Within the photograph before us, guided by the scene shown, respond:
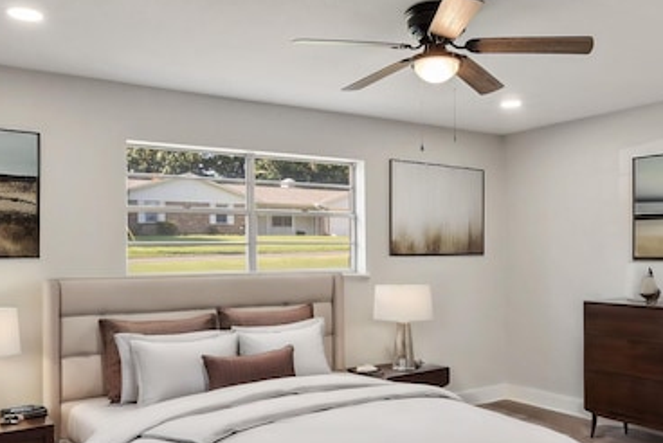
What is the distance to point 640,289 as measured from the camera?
185 inches

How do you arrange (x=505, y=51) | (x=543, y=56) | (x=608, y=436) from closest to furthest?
(x=505, y=51), (x=543, y=56), (x=608, y=436)

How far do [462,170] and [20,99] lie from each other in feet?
12.2

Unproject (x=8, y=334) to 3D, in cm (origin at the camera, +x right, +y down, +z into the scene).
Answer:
(-173, 61, 339)

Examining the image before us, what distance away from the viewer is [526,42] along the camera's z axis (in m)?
2.61

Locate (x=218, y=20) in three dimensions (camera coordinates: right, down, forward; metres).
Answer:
(-0.55, -0.98, 3.12)

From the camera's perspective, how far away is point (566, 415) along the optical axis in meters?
5.42

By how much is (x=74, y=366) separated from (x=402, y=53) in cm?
267

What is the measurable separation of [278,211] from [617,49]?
104 inches

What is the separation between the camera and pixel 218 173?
4706 mm

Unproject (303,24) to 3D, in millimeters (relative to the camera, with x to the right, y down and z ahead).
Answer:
(-136, -980, 3165)

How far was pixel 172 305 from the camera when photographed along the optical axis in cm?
412

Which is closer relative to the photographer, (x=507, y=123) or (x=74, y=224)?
(x=74, y=224)

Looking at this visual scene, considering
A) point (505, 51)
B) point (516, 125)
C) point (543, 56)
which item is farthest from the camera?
point (516, 125)

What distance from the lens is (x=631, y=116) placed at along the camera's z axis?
5068 mm

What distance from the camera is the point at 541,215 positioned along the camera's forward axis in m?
5.81

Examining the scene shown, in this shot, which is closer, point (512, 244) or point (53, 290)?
point (53, 290)

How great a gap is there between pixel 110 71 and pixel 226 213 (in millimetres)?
1279

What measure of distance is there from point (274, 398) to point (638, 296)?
338cm

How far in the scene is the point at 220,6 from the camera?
295 cm

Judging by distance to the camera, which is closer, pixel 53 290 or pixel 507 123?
pixel 53 290

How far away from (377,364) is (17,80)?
10.9 ft

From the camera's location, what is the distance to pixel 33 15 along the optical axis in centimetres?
306
